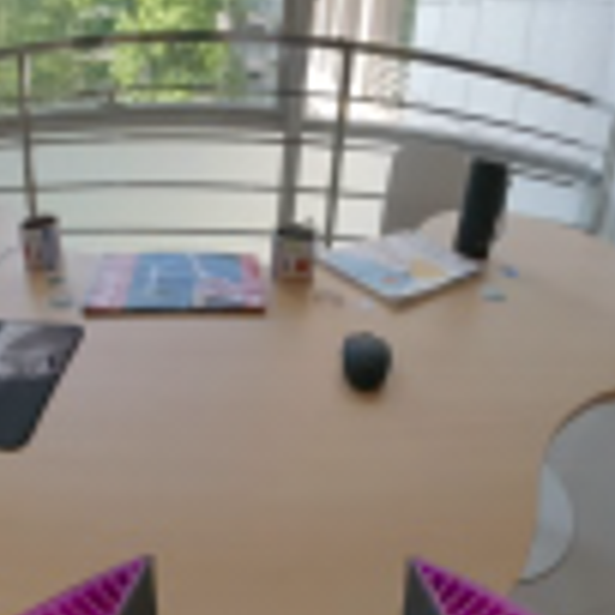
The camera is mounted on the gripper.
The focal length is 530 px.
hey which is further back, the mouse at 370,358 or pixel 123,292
The farther one is pixel 123,292.
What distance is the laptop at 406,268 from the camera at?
3.1 ft from the camera.
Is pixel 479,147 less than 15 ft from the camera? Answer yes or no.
yes
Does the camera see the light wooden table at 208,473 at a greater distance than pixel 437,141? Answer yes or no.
no
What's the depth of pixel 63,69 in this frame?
6.0 ft from the camera.
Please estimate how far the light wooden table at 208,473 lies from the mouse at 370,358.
Straight line: 0.8 ft.
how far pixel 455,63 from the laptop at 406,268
Straight line: 4.5 ft.
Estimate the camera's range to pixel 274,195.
Pixel 274,195 sits about 7.2 ft away.
